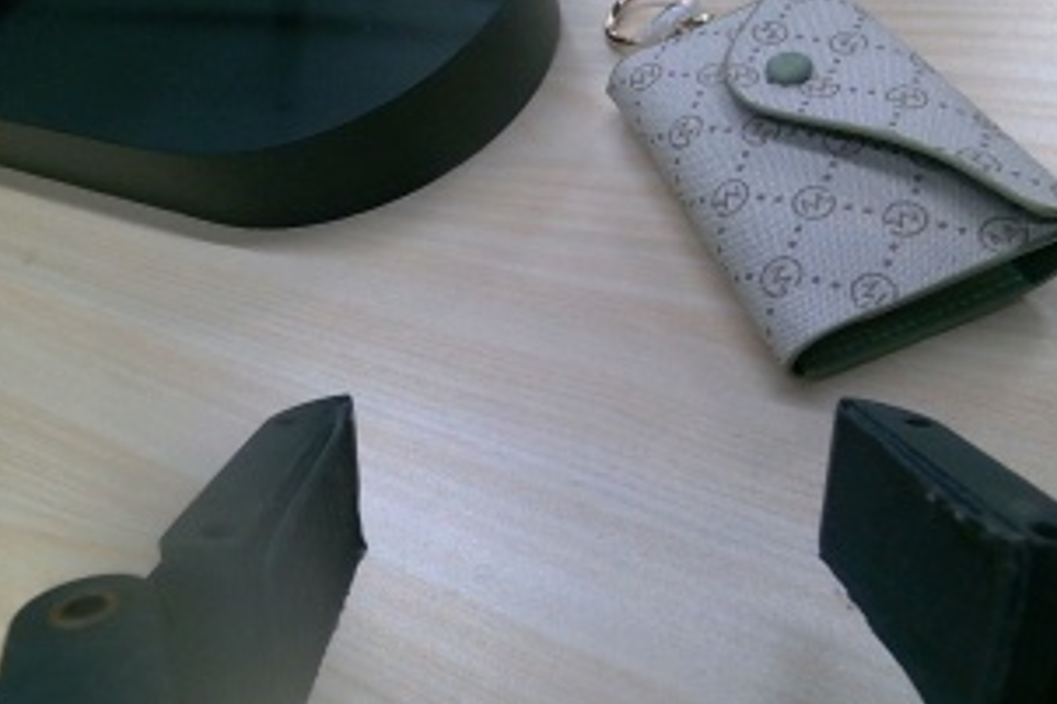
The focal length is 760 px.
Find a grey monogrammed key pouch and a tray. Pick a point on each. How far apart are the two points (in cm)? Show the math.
Grey monogrammed key pouch: pixel (883, 218), depth: about 15.1 cm
Tray: pixel (253, 103), depth: about 25.7 cm
Gap in the image plane: about 17.6 cm
Depth gap = 25.7 - 15.1 = 10.6 cm
Straight-line distance = sqrt(gap in the image plane^2 + depth gap^2) = sqrt(17.6^2 + 10.6^2) = 20.5 cm
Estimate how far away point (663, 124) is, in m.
0.183
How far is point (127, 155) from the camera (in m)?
0.219
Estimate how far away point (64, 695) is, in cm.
5.4
